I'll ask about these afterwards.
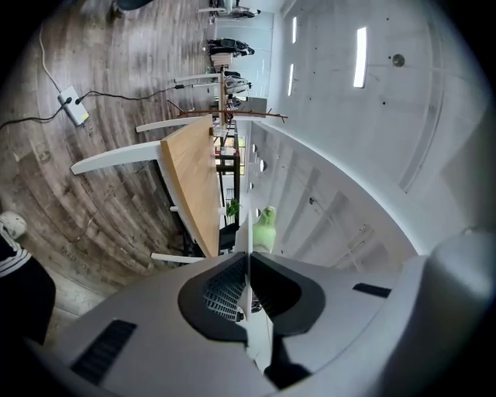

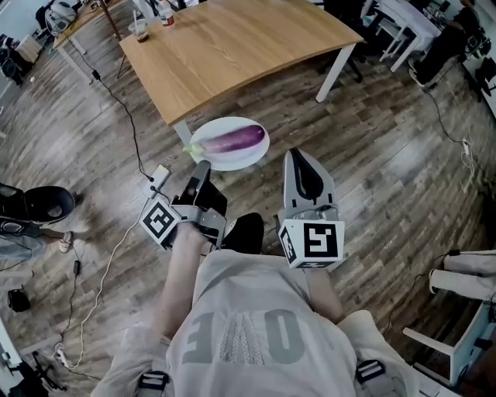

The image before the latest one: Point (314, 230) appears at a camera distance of 11.4 feet.
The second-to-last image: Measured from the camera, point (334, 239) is 8.7 feet away.
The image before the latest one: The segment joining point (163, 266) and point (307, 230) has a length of 14.7 feet.
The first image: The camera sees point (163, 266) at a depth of 3.6 feet.
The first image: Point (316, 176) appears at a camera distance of 11.7 feet.
